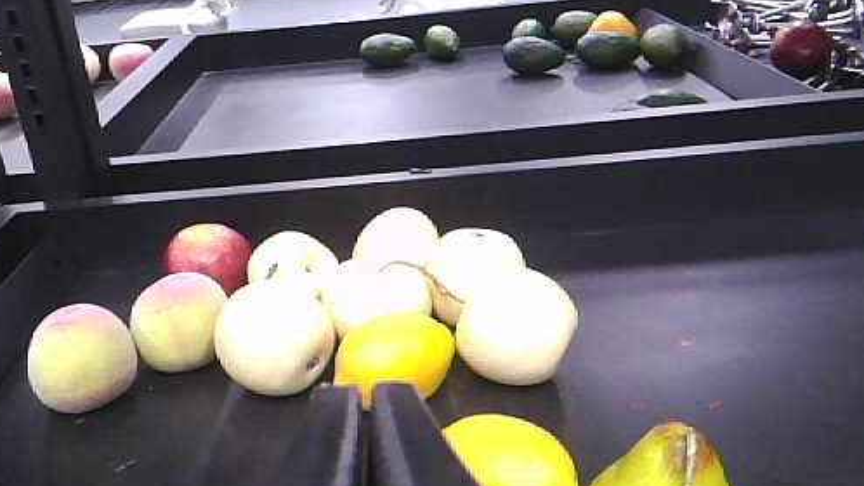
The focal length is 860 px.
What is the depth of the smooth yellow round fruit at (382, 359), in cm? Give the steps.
True size: about 8.4 cm
Endpoints: (335, 366), (453, 349)
Size in pixels = sqrt((453 - 335)^2 + (366 - 349)^2) = 119 px
Distance from the camera = focal length * true size / size in pixels = 860 * 8.4 / 119 = 60.7 cm
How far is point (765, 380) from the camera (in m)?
0.585
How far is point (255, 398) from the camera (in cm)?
63.1
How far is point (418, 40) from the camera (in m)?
1.581
